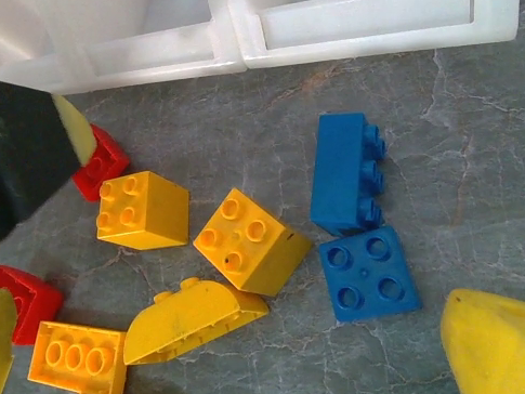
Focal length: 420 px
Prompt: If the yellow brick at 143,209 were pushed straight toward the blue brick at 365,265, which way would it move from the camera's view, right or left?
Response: right

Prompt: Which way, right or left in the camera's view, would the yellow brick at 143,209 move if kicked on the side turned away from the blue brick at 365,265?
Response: right

